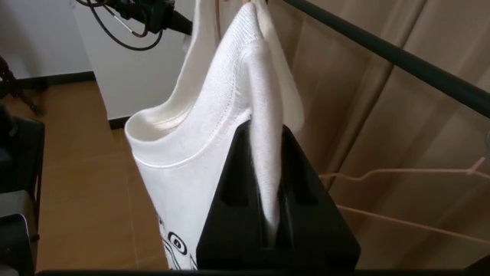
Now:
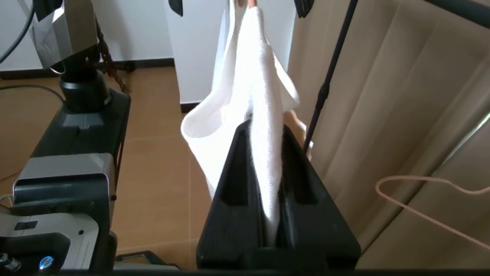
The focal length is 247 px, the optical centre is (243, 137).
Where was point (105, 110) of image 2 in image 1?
[11, 142]
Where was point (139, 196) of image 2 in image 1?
[71, 228]
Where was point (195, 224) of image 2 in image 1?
[140, 244]
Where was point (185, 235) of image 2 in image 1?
[131, 259]
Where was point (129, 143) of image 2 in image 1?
[51, 171]
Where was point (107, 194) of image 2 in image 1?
[26, 235]
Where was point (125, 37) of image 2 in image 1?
[30, 52]
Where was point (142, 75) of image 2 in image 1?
[58, 93]
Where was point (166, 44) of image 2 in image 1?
[82, 56]
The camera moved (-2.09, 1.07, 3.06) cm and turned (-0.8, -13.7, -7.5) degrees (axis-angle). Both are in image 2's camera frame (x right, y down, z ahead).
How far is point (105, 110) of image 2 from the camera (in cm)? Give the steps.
Match in image 1: (11, 142)
Lens distortion: too large to triangulate
Estimated depth ~ 52.3 cm
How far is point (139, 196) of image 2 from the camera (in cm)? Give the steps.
Match in image 1: (71, 228)
Lens distortion: small
Corrected for the turn = (71, 228) rotated by (0.8, 13.7, 7.5) degrees = (139, 196)
Shift in x = 139 - 139 = 0 px, too small to triangulate
Estimated depth ~ 132.9 cm
